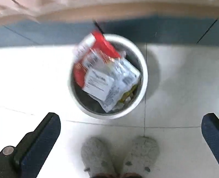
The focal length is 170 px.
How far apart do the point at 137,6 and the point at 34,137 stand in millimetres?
237

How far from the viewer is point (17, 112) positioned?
858 mm

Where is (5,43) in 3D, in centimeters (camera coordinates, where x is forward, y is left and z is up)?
(75.6, 56.1, 21.4)

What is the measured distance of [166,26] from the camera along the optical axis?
44.0 centimetres

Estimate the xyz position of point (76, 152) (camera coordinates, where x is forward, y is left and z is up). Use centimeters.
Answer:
(76.8, 16.3, -30.8)

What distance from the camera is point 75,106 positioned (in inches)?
30.28

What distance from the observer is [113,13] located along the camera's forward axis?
27.1 centimetres

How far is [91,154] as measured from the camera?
27.63 inches

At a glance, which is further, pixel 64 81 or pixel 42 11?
pixel 64 81

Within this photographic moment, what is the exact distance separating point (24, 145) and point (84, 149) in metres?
0.691

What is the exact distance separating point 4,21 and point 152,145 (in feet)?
2.222

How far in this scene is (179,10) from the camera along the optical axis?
240 millimetres

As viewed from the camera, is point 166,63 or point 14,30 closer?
point 14,30

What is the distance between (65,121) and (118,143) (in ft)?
0.875

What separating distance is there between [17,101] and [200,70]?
0.941 metres

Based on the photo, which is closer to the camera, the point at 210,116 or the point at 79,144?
the point at 210,116

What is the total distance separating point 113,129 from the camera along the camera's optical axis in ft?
2.386

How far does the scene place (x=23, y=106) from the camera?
0.846 metres

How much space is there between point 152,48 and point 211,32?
0.284 metres

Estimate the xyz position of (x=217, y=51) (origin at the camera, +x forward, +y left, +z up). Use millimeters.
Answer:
(617, -472, 155)

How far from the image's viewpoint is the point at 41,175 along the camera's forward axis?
0.819 metres

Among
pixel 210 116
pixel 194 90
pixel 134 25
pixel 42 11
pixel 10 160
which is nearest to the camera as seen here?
pixel 10 160

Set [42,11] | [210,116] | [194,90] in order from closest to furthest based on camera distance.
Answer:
1. [210,116]
2. [42,11]
3. [194,90]
